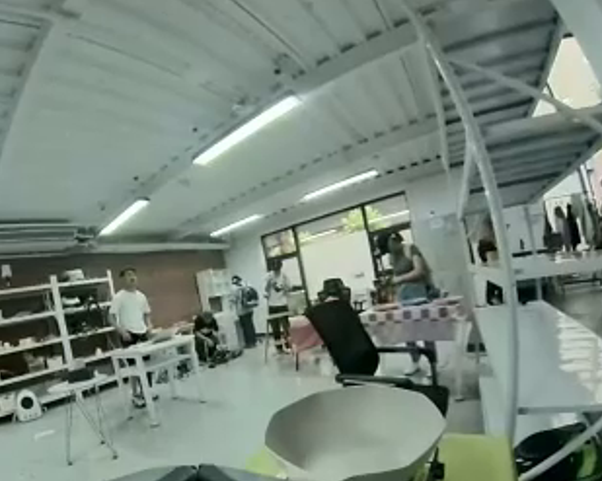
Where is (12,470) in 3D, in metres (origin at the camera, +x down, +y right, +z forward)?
(1.795, -2.243, 1.094)

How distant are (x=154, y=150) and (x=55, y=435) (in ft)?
10.987

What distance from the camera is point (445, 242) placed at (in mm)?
4744

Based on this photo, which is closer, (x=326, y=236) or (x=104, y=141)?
(x=104, y=141)

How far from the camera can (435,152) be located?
4.877m

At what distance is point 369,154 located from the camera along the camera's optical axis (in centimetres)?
427.5

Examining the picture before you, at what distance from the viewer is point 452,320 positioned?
7.126ft

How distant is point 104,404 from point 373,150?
4.917 m

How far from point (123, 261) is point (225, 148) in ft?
9.576

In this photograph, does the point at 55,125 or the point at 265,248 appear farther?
the point at 265,248

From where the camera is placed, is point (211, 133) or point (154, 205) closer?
point (211, 133)

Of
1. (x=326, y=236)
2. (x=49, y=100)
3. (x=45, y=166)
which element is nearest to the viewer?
(x=49, y=100)

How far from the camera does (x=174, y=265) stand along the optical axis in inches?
198.22

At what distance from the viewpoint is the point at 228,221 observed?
5.323m

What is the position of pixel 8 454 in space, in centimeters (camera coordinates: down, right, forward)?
(189.2, -260.4, 129.7)

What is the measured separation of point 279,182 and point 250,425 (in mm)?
3716

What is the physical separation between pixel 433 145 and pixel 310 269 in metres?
2.810

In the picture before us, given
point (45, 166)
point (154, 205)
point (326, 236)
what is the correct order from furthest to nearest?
point (326, 236) → point (154, 205) → point (45, 166)

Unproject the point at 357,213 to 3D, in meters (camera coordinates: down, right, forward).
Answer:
(-0.474, 0.970, 5.395)

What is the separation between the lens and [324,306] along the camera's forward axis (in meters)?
1.563

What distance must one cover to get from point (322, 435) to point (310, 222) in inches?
200.34

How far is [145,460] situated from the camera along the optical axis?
1.542 meters

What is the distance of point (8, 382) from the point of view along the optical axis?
86.27 inches
